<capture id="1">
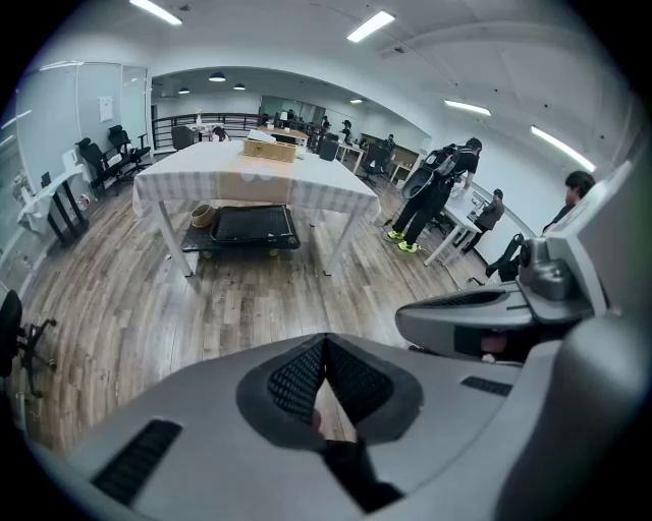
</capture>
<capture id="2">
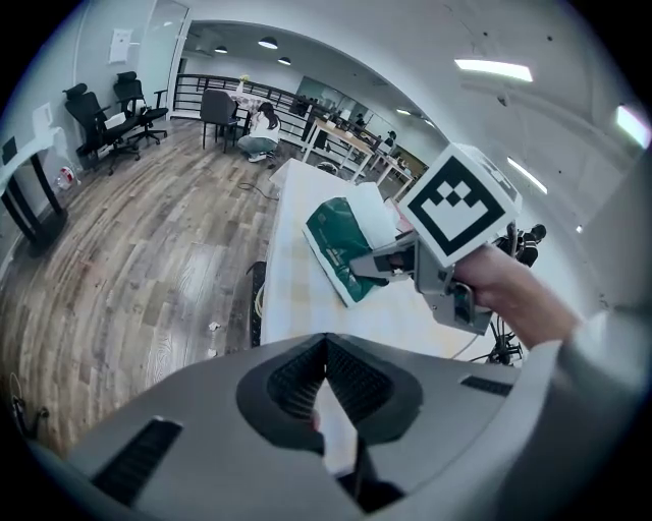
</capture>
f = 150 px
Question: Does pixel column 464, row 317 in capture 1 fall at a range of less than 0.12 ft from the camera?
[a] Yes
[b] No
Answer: b

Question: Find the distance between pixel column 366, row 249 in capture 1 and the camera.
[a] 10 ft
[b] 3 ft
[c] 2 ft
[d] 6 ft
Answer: d

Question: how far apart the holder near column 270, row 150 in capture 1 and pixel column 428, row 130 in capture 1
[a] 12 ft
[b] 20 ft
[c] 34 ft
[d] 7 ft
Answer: b

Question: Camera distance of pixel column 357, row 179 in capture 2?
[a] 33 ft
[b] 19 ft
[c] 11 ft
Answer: c

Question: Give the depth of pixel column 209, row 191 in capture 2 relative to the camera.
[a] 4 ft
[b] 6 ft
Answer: a

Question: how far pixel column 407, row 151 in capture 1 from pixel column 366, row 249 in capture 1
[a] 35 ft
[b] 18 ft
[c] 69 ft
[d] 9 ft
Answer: b

